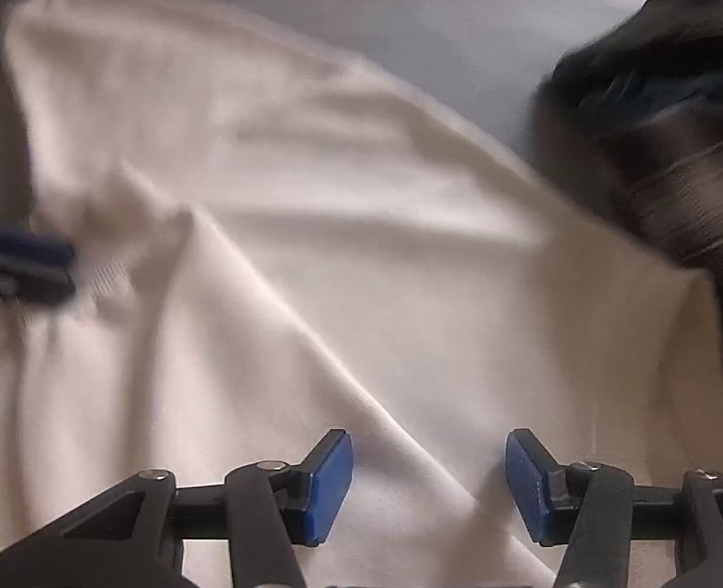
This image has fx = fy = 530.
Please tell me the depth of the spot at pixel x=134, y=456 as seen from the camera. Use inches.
It's about 6.3 in away.
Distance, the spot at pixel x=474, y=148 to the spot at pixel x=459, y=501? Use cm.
Approximately 15.4 cm.
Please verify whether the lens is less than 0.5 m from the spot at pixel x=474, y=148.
Yep.
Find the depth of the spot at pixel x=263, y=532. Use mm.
About 72 mm.
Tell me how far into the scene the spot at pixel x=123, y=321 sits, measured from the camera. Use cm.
About 18.7 cm from the camera.
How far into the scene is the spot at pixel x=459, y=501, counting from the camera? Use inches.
Roughly 5.9 in from the viewpoint.
